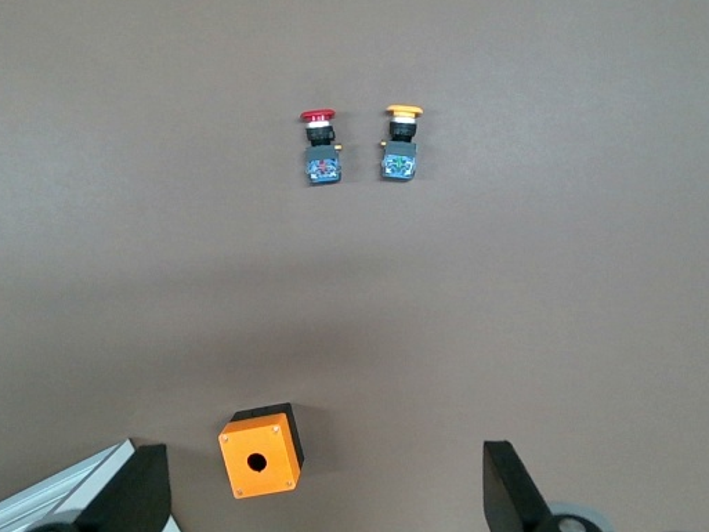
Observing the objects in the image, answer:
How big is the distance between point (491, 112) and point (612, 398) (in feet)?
1.17

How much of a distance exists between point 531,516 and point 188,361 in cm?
59.1

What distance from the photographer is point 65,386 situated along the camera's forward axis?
668 mm

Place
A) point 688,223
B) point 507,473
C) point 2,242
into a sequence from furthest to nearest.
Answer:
point 2,242 → point 688,223 → point 507,473

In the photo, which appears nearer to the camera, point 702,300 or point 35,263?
point 702,300

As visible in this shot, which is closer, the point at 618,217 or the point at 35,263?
the point at 618,217

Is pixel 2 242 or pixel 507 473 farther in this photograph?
pixel 2 242

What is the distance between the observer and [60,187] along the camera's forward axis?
632 millimetres

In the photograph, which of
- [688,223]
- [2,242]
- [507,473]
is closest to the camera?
[507,473]

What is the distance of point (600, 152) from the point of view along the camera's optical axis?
576mm

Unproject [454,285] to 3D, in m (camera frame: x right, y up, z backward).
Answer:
(0.114, -0.022, -0.611)

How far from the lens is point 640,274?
59.1 centimetres

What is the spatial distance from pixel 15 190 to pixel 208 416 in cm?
35.6

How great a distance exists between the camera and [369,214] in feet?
1.99

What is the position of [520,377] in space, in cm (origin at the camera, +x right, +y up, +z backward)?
(19.3, -13.0, -62.0)

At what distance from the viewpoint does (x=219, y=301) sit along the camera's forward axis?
637 mm

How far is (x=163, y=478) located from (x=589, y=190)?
1.813 ft

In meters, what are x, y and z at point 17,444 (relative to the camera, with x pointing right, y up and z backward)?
(-0.431, -0.228, -0.687)

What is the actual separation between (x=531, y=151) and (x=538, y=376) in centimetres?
25.8

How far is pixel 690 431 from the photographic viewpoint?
0.61 meters

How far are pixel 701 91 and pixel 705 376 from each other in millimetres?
317

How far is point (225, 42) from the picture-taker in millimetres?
592

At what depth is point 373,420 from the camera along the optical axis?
2.109 ft
